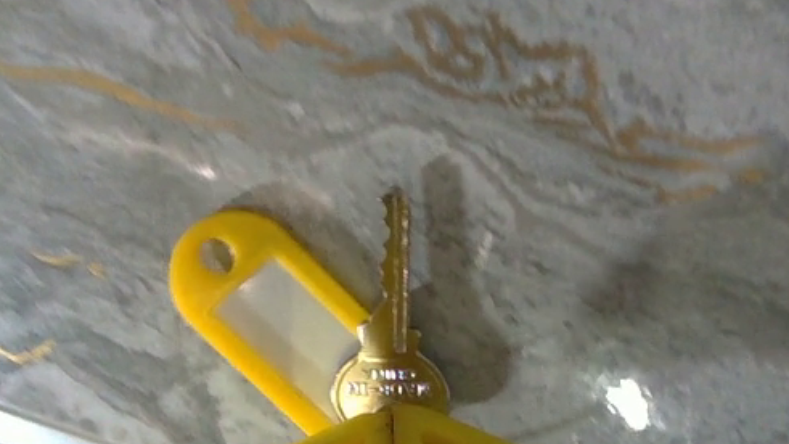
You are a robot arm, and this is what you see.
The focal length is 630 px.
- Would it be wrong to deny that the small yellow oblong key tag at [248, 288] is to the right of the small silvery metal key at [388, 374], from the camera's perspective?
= no
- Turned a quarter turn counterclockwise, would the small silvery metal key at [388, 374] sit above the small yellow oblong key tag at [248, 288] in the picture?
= yes
